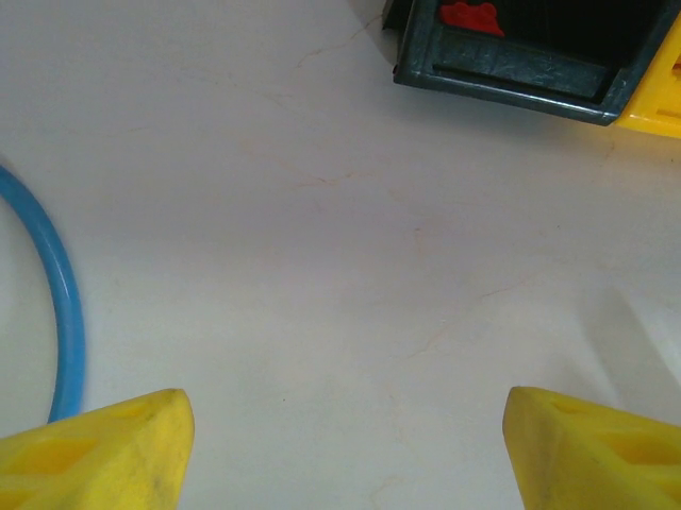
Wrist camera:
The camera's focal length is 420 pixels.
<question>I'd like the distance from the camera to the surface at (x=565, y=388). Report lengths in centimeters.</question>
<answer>Maybe 19.9 cm.</answer>
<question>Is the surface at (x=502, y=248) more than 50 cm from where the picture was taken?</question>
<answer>nope</answer>
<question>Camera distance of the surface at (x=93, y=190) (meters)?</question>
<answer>Estimated at 0.175 m.</answer>
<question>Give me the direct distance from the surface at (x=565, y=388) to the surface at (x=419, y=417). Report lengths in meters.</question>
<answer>Straight line: 0.076 m.</answer>
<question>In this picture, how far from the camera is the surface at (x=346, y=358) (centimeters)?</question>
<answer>Around 17.9 cm.</answer>
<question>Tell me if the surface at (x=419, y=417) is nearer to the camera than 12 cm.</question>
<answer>nope</answer>
